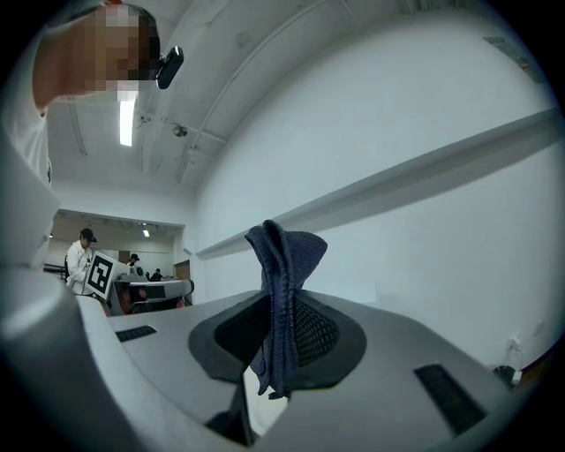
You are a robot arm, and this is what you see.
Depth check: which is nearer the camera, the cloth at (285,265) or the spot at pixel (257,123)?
The cloth at (285,265)
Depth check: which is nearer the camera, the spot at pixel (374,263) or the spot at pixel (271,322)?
The spot at pixel (271,322)
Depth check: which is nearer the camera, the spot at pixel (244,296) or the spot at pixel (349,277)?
The spot at pixel (244,296)
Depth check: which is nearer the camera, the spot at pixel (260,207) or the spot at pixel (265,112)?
The spot at pixel (260,207)
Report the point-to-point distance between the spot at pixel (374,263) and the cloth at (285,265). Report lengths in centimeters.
Approximately 77.1 centimeters
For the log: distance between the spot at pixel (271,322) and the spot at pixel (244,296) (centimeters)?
Approximately 2.9 centimeters
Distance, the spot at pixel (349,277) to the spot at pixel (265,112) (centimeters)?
Approximately 181.7 centimeters
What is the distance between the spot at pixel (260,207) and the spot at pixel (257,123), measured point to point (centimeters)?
Approximately 109.9 centimeters
